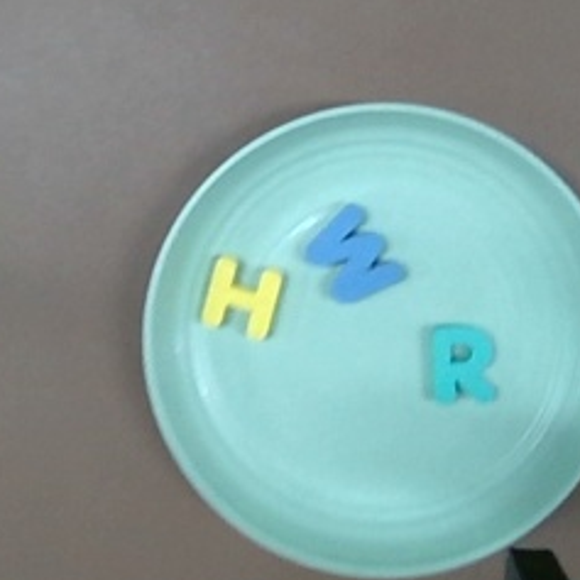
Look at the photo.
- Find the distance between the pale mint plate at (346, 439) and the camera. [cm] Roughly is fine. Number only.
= 42
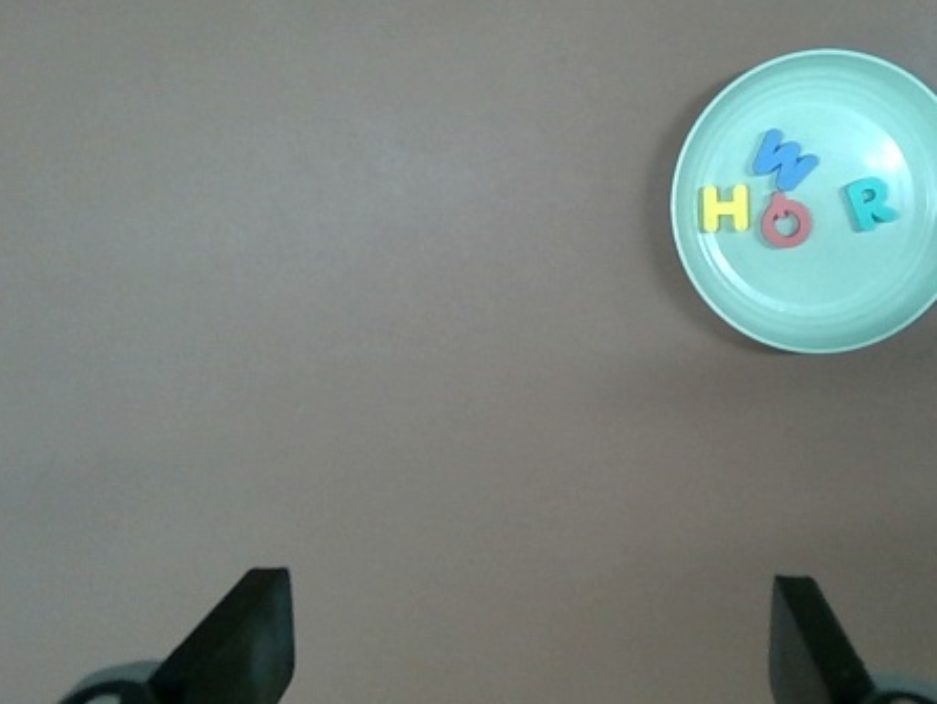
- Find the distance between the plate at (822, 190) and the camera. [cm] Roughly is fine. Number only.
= 56
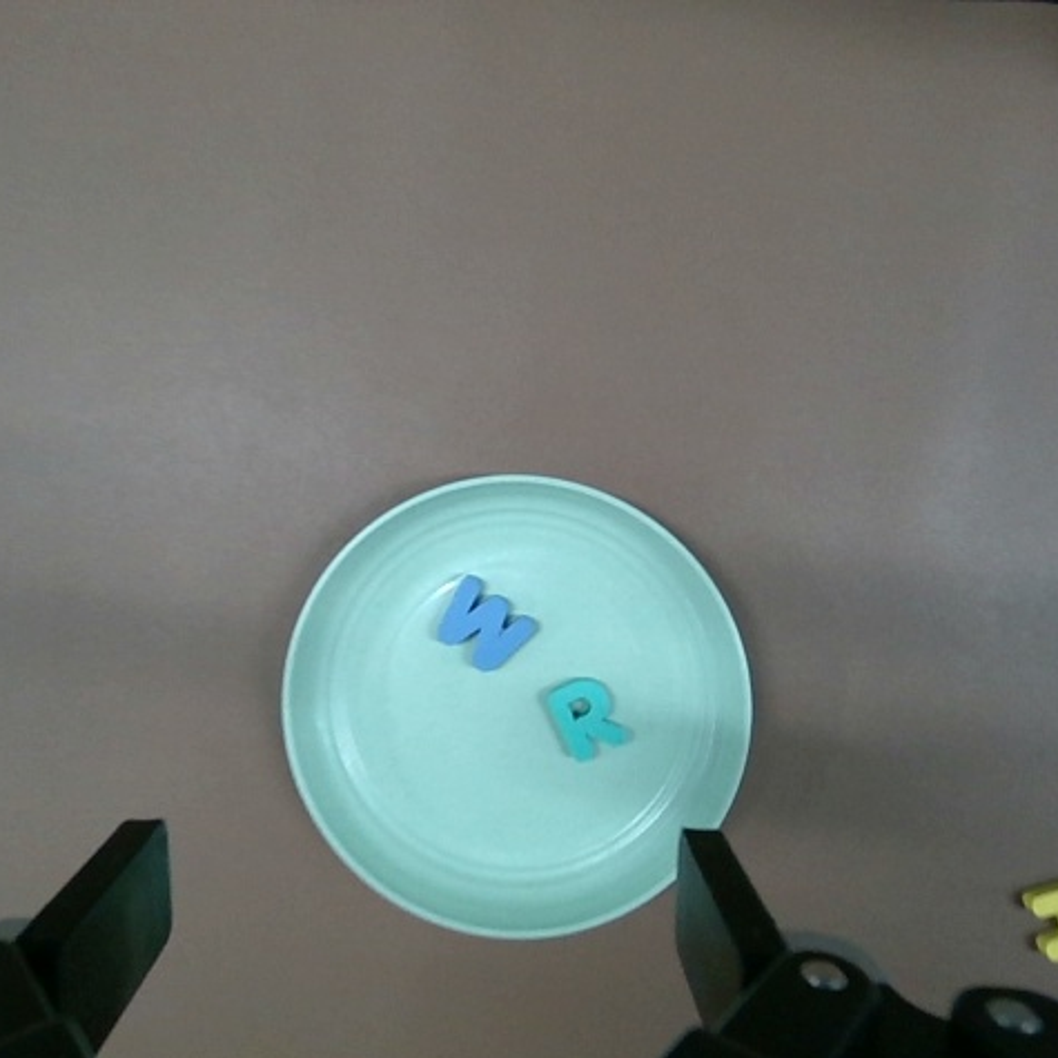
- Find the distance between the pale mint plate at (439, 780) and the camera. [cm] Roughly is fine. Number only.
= 39
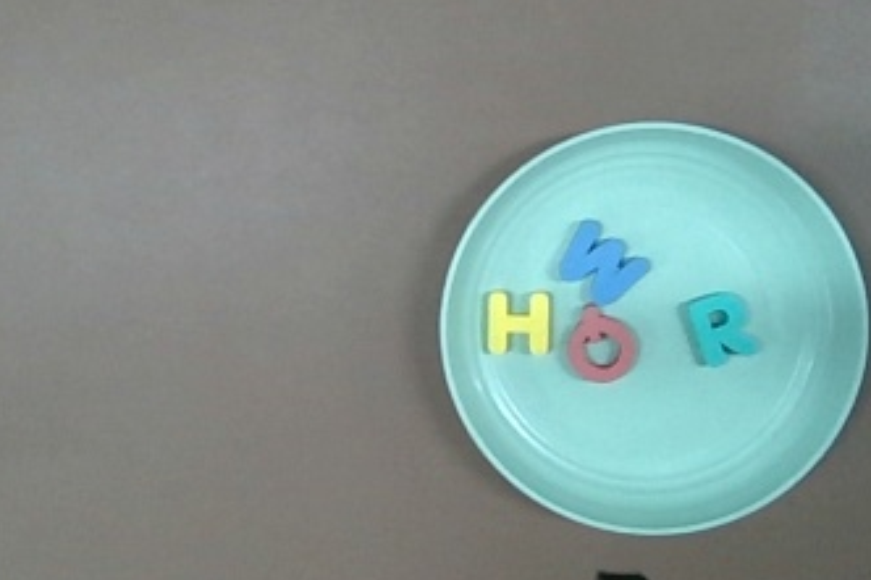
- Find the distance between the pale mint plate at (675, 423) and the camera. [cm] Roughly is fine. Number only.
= 51
